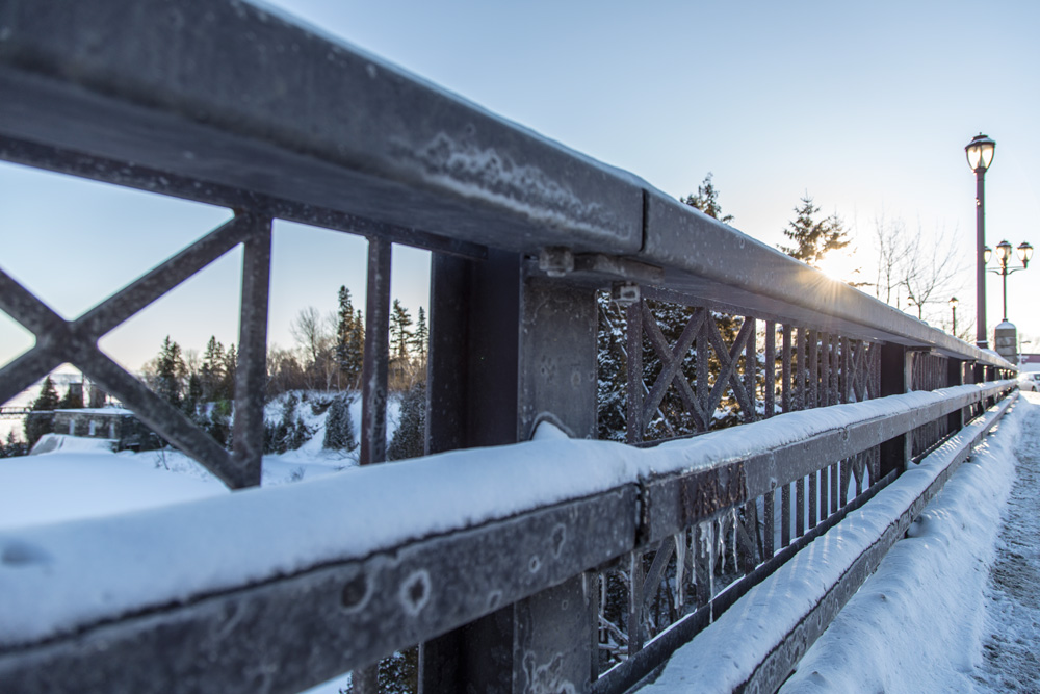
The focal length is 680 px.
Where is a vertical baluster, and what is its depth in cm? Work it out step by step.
Location: (253, 353)
Opposite edges: (247, 482), (259, 217)
Size in pixels = sqrt((259 - 247)**2 + (482 - 217)**2) = 265 px
Physical size ~ 45.7 cm
Distance from the camera = focal length * physical size / size in pixels = 680 * 45.7 / 265 = 117.3 cm
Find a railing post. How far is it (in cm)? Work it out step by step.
Location: (895, 387)
Opposite edges: (894, 343), (899, 472)
Size in pixels = sqrt((899 - 894)**2 + (472 - 343)**2) = 129 px
Physical size ~ 76.8 cm
Distance from the camera = focal length * physical size / size in pixels = 680 * 76.8 / 129 = 404.8 cm
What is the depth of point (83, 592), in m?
0.886
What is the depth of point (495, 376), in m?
1.528
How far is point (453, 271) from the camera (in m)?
1.542
